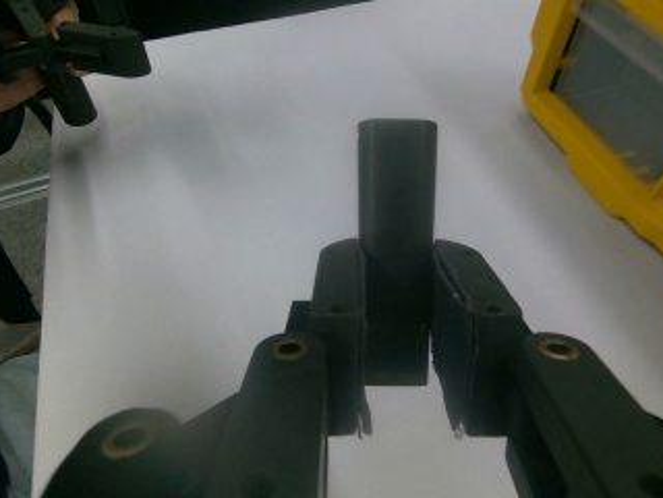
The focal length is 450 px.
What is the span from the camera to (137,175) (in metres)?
0.34

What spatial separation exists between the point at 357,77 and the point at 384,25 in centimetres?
9.2

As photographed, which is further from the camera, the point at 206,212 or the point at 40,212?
the point at 40,212

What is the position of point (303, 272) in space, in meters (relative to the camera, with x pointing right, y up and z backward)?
(-0.017, -0.015, -0.285)

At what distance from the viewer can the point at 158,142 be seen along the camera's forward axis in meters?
0.37

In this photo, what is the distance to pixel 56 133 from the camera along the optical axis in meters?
0.38

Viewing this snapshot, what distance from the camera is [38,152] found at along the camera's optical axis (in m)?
1.52

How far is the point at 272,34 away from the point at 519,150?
27.4 centimetres

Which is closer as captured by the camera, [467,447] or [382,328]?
[382,328]

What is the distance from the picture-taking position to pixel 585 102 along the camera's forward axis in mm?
309

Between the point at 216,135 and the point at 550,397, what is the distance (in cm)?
35.3

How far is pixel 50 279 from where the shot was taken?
11.50 inches

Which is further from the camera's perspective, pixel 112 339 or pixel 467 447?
pixel 112 339

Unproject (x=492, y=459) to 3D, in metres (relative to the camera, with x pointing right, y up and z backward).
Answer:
(0.078, -0.102, -0.214)

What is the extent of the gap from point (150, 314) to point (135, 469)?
0.791ft

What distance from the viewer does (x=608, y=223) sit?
0.29m

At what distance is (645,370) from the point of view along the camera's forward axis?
0.23m

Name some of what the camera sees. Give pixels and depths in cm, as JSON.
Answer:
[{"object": "short black bar", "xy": [396, 187], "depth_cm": 8.5}]
